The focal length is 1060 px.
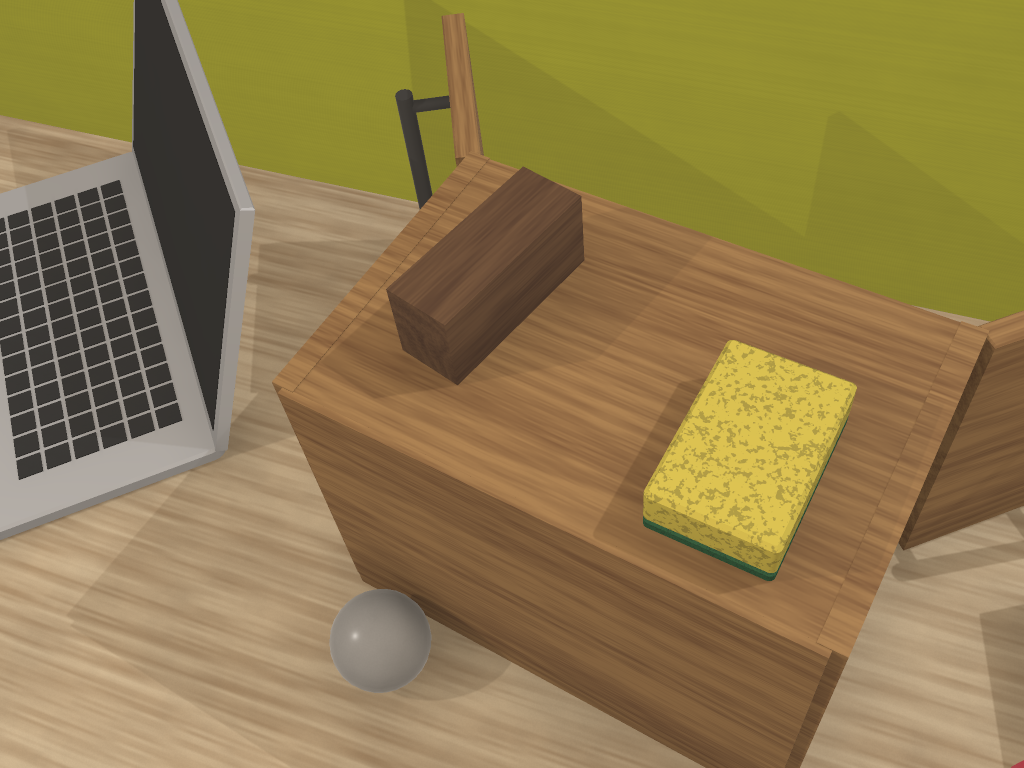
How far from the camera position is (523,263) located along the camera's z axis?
0.477 m

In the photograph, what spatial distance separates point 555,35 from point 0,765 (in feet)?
2.253

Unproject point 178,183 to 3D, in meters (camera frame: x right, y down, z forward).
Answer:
(-0.224, -0.135, 0.714)

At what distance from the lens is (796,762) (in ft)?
1.646

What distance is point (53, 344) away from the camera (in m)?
0.771

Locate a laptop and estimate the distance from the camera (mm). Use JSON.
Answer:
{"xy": [124, 298], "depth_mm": 792}

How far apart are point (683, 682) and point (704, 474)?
0.128 m

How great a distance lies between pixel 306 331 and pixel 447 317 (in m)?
0.343

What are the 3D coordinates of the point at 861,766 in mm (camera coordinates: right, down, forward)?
(185, 202, 561)

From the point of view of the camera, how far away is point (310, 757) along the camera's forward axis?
0.589 meters

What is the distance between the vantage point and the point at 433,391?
48.4cm

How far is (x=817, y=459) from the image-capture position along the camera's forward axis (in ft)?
1.362

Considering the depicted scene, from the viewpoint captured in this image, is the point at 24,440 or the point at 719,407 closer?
the point at 719,407

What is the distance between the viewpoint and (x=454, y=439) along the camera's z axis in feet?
1.534

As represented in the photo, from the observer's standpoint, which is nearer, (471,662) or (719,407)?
(719,407)

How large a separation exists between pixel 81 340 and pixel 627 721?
474 mm

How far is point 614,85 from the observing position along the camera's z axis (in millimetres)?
934

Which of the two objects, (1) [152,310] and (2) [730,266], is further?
(1) [152,310]

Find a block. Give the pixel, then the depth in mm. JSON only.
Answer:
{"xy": [488, 274], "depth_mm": 465}
